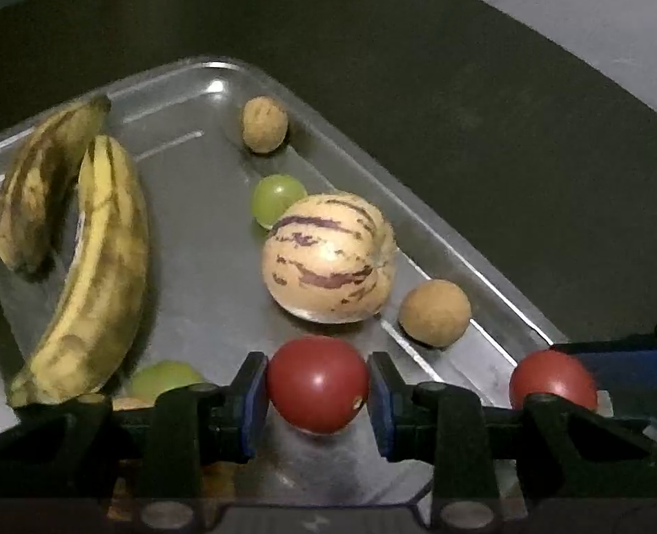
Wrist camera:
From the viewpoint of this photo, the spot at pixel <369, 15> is 0.398 m away.
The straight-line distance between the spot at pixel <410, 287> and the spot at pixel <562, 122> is 0.211 m.
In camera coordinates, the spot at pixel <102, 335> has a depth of 0.164 m.
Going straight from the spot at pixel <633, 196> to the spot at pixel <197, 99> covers 0.293 m.
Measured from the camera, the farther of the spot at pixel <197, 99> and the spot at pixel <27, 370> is the spot at pixel <197, 99>.
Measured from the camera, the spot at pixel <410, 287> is 0.229 m away.
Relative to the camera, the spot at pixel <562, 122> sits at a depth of 0.341 m.
